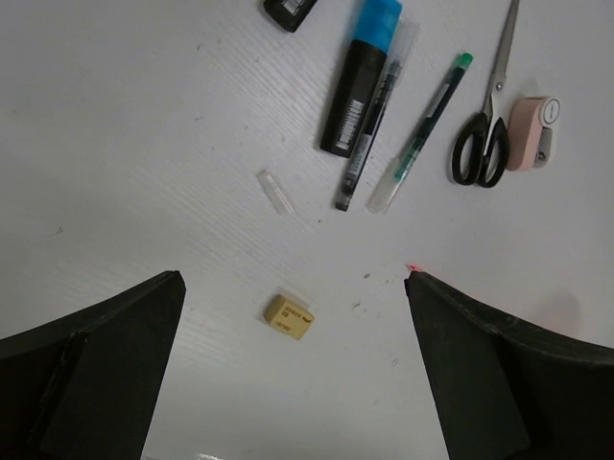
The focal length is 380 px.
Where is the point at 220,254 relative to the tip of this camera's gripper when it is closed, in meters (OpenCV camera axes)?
(-0.054, -0.003, 0.101)

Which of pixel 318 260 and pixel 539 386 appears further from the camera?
pixel 318 260

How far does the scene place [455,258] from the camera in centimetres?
35.8

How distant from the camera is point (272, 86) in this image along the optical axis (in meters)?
0.233

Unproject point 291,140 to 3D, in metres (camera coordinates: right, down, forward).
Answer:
(-0.012, -0.063, 0.249)

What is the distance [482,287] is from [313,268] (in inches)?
8.19

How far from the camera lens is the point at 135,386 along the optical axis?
10.9 centimetres

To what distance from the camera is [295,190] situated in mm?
261

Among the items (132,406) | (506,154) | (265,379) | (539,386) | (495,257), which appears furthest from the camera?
(495,257)

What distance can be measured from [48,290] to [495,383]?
8.98 inches

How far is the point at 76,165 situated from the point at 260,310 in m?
0.150

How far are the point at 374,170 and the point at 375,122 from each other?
37mm

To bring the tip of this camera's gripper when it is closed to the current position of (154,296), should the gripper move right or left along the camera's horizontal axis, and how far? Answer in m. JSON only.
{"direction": "left", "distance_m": 0.045}

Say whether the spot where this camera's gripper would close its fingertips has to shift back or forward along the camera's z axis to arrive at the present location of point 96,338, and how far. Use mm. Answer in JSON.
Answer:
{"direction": "back", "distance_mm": 60}

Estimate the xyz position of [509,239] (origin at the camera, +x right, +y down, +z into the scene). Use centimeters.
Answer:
(20.9, 0.4, 38.9)

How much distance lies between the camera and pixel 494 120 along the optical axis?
321 mm

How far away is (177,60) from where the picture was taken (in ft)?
0.673

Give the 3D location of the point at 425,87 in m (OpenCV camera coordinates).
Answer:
(0.088, -0.113, 0.285)

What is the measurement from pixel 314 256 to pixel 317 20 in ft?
0.521

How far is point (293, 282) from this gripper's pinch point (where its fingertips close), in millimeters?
135

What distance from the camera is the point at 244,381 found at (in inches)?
11.40

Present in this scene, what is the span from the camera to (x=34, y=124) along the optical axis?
7.29 inches

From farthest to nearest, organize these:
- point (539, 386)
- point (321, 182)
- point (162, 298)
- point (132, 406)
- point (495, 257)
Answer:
point (495, 257) > point (321, 182) > point (162, 298) > point (132, 406) > point (539, 386)

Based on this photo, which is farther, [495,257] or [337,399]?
[495,257]

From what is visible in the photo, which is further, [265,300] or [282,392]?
[282,392]

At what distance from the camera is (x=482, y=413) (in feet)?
0.286

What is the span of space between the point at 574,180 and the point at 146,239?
17.21 inches
